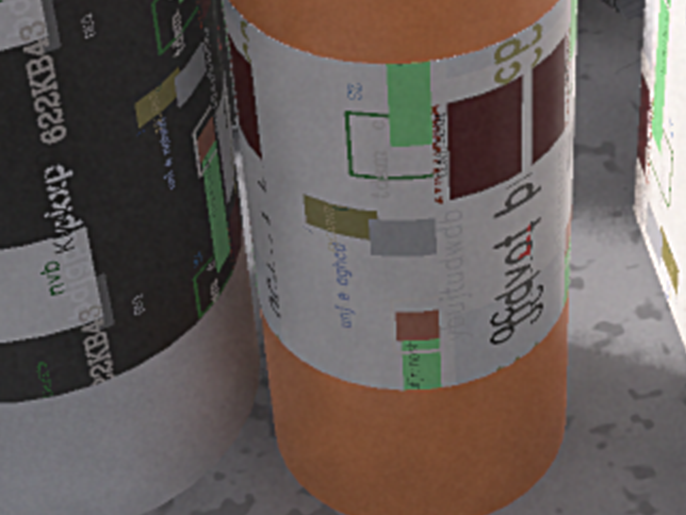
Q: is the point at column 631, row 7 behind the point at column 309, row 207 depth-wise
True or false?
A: true
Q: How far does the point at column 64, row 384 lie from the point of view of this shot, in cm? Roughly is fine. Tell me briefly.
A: Estimated at 38 cm.
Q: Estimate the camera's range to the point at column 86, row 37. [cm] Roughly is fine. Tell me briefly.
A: I'd say 34 cm.
